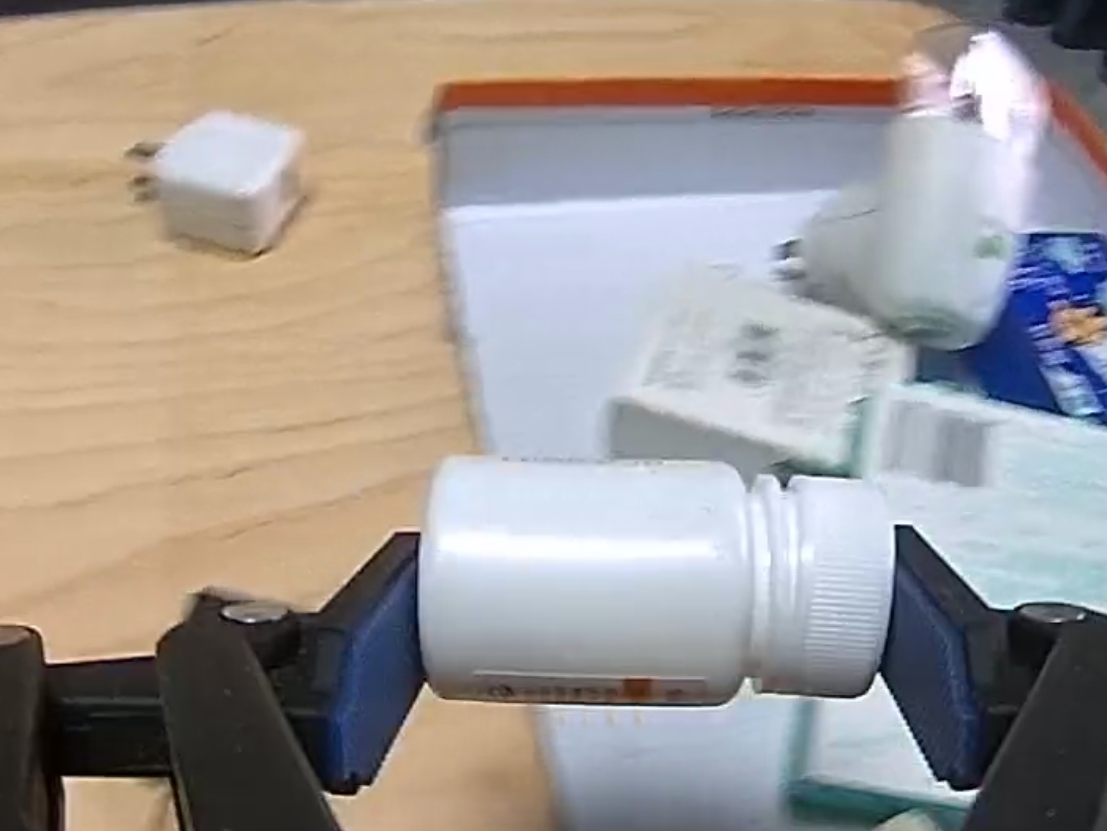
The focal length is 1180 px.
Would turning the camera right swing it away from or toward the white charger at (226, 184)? away from
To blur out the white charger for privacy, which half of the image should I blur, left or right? left
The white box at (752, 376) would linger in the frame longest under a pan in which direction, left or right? right
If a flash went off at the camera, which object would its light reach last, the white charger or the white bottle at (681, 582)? the white charger
